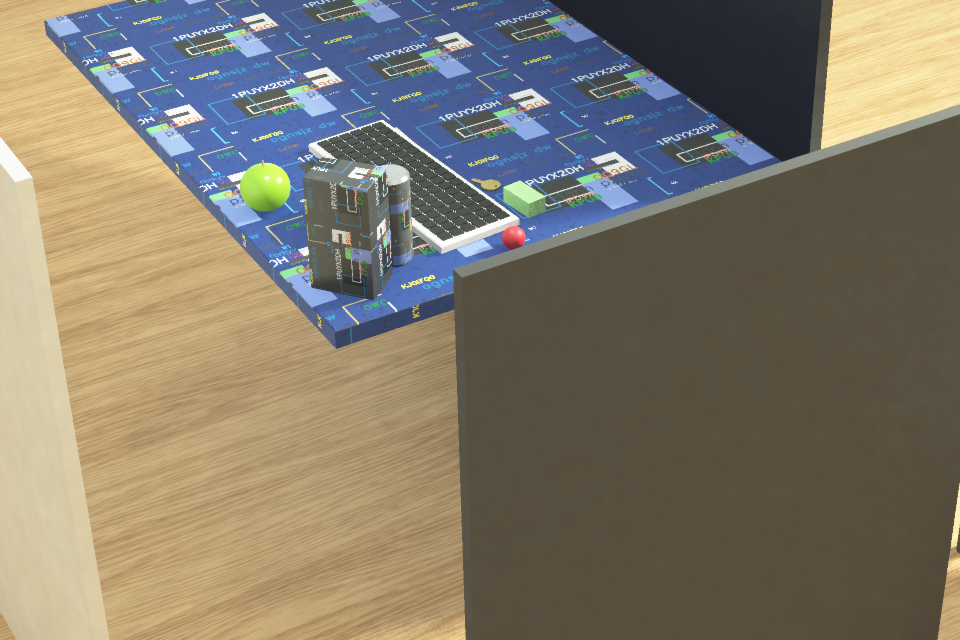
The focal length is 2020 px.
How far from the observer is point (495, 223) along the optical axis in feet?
9.16

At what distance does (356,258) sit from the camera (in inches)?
103.68

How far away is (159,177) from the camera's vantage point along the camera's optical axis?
14.454 ft

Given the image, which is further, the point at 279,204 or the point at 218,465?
the point at 218,465

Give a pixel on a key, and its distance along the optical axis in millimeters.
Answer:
(488,185), 2899 millimeters

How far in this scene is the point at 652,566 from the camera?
2576mm

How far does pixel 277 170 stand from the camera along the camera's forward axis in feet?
9.29

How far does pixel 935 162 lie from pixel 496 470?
66.7cm

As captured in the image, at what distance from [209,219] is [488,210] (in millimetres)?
1550

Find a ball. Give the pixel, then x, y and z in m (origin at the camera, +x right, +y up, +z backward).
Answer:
(513, 237), at (0.045, 0.112, -2.738)

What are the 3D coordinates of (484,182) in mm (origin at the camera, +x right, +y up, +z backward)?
(6, 198, -2907)

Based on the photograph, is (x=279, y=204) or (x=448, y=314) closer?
(x=279, y=204)

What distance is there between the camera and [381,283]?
8.774ft

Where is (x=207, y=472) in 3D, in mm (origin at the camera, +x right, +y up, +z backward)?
(-478, -267, -3536)

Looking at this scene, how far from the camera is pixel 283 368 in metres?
3.79

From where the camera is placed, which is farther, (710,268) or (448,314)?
(448,314)

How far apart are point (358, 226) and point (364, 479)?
991 millimetres

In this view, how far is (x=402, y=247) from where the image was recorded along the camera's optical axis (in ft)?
8.89

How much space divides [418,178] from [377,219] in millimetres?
288
